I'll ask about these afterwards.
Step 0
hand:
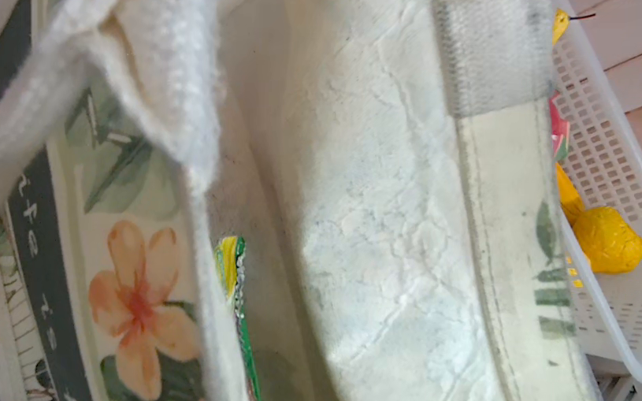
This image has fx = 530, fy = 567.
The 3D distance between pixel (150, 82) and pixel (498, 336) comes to 18.9 centimetres.
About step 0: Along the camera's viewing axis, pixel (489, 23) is 19.4 centimetres out.
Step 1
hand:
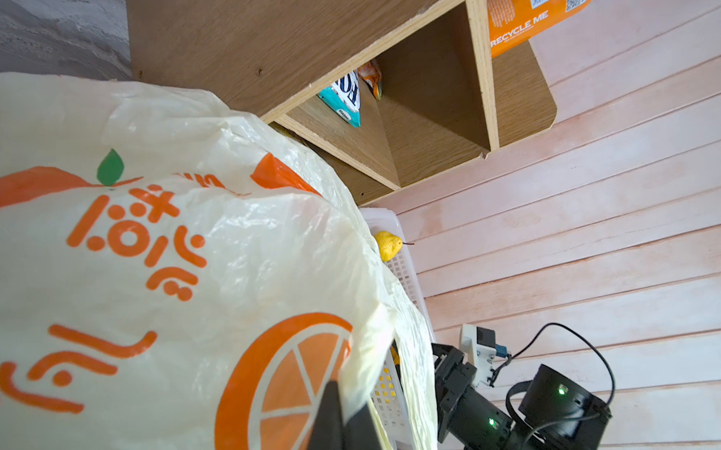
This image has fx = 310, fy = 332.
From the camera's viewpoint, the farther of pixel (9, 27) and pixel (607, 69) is pixel (607, 69).
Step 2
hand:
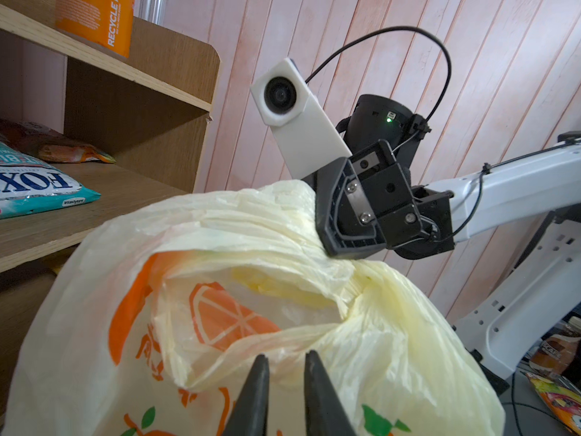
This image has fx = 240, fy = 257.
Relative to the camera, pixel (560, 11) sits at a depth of 52.0 centimetres.
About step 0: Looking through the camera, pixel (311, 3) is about 20.1 centimetres away.
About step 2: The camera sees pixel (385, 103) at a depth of 22.7 centimetres.
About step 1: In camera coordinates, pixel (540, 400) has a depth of 35.6 centimetres.
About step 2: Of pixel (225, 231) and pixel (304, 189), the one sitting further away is pixel (304, 189).
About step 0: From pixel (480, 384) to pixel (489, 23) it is 12.7 centimetres.
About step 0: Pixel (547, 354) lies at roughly 22.5 centimetres from the camera.
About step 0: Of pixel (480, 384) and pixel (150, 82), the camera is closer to pixel (150, 82).
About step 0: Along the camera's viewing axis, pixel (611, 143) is 66.0 centimetres out.
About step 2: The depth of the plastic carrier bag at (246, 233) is 11.0 centimetres.
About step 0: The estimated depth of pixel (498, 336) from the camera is 22.4 centimetres.
